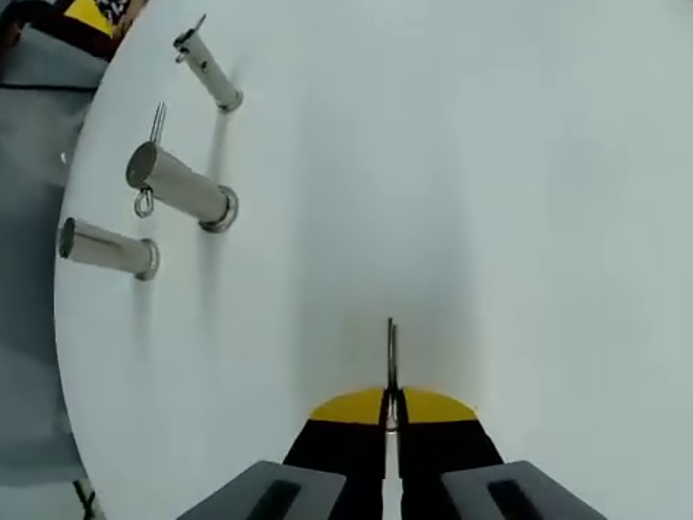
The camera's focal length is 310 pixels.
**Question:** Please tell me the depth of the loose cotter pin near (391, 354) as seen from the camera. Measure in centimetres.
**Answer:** 13.4 cm

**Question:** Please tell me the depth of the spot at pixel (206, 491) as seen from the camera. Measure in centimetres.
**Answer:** 13.7 cm

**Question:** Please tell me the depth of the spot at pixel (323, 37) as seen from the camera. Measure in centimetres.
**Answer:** 17.2 cm

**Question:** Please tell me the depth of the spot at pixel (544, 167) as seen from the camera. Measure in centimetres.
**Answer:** 13.8 cm

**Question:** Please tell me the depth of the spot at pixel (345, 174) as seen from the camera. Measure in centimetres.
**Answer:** 15.3 cm

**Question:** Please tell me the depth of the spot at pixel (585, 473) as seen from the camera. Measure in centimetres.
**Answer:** 10.6 cm

